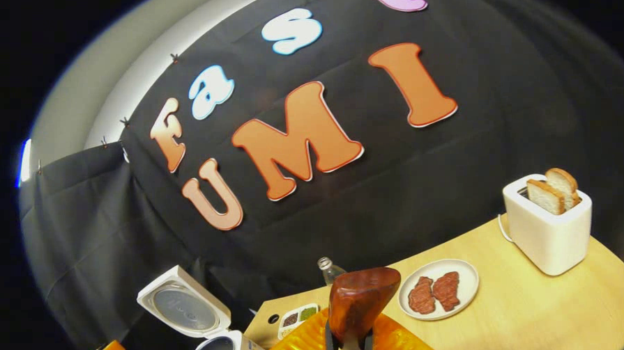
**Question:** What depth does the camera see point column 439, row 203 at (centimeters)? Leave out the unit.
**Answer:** 60.5

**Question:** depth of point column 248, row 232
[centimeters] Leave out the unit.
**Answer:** 89.1

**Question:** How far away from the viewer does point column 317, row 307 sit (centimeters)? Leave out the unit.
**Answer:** 60.1

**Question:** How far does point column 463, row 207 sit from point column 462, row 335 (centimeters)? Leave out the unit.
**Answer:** 46.2

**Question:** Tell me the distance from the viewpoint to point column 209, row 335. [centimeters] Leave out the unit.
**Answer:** 45.1

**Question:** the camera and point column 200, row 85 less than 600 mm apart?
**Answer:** no

